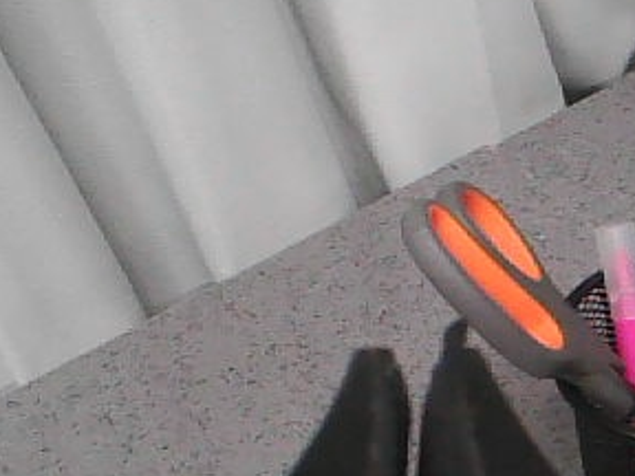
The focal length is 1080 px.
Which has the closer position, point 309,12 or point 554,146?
point 309,12

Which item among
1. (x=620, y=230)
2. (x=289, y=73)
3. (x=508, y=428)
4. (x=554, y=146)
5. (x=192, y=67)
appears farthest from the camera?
(x=554, y=146)

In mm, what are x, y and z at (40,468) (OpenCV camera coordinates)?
(-128, 106, 541)

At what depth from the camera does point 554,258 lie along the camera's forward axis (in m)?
0.562

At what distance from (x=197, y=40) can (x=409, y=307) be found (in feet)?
0.562

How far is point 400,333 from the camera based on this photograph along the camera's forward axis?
0.549 meters

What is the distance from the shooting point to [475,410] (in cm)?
9.7

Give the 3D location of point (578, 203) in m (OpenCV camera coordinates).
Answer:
(0.143, -0.018, 0.589)

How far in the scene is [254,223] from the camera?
23.69 inches

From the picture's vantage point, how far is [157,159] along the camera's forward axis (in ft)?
1.868

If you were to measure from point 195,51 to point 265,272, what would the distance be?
13.9cm

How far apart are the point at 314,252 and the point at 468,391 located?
512 millimetres

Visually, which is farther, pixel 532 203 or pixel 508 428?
pixel 532 203

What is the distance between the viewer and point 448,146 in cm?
63.8

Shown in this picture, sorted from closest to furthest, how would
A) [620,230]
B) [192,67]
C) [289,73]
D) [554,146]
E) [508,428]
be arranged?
[508,428] < [620,230] < [192,67] < [289,73] < [554,146]

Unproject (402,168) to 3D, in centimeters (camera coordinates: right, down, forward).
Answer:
(5.0, -4.1, 63.7)

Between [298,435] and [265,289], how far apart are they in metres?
0.106

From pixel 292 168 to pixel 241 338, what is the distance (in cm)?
9.5

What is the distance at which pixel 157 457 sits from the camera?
52.8 cm

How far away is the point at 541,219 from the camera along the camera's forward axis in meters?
0.586

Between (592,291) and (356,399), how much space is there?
0.322 metres

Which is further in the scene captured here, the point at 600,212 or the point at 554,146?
the point at 554,146

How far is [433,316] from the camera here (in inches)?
21.75
